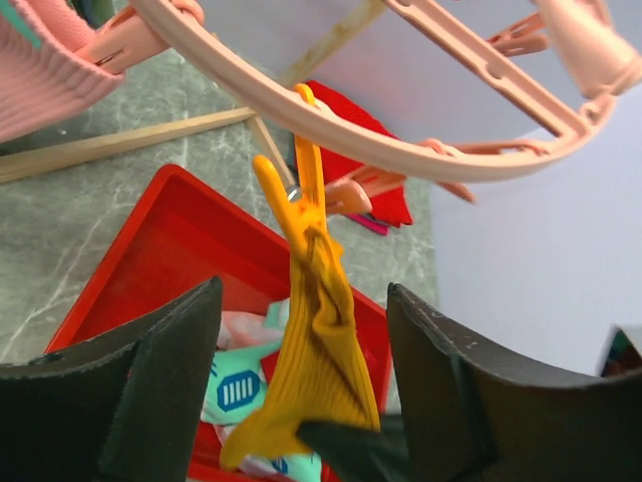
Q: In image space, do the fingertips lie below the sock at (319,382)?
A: No.
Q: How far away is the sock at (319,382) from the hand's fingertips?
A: 2.5 inches.
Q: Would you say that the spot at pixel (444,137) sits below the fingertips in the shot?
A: No.
